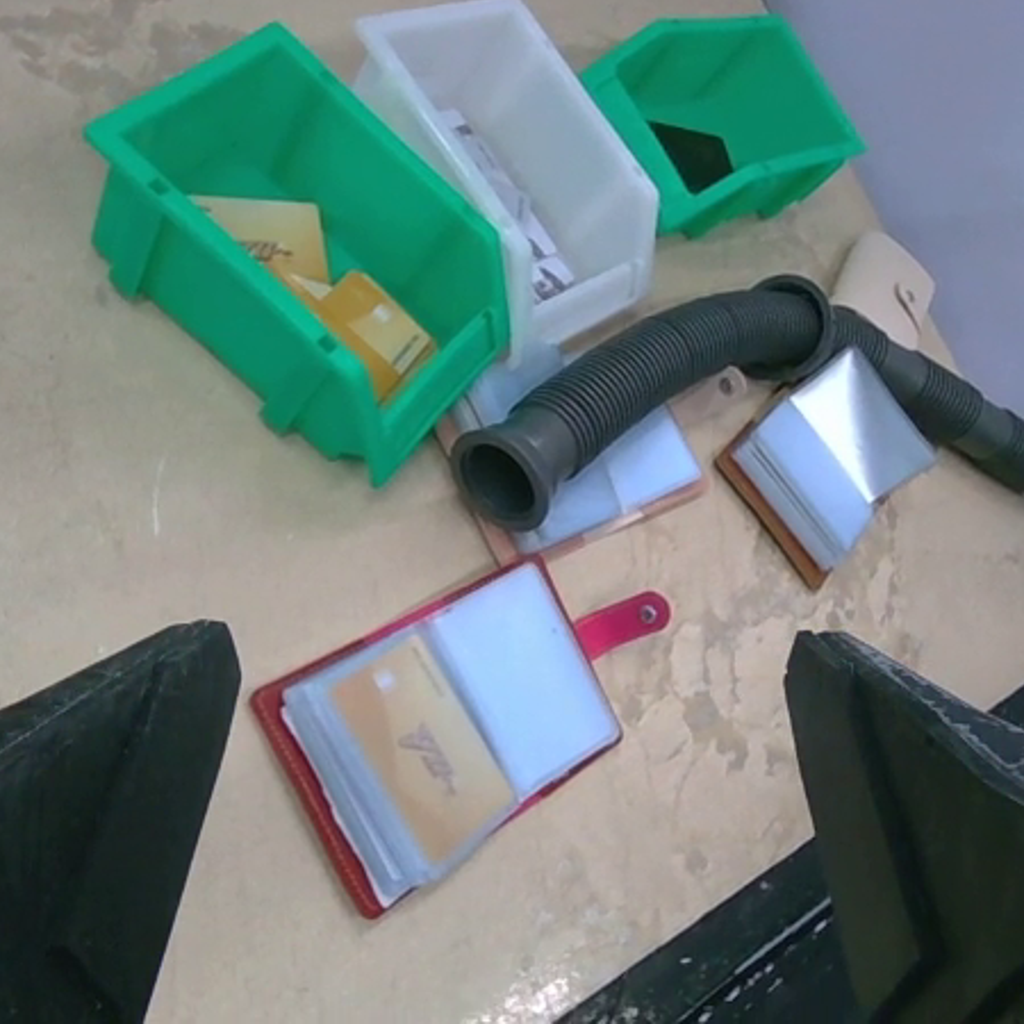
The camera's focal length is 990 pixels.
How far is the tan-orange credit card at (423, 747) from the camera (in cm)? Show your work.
Real size ≈ 8.6 cm
Opposite edges: (371, 661), (476, 834)
Apparent size = √((476 - 371)² + (834 - 661)²) = 202 px
Distance from the camera = focal length × real size / apparent size = 990 × 8.6 / 202 = 42.1 cm
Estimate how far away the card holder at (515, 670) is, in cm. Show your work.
Real size ≈ 10.1 cm
Opposite edges: (432, 603), (533, 802)
Apparent size = √((533 - 432)² + (802 - 603)²) = 223 px
Distance from the camera = focal length × real size / apparent size = 990 × 10.1 / 223 = 44.8 cm
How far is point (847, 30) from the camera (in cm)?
87.5
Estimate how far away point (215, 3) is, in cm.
53.9
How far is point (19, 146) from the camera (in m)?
0.45
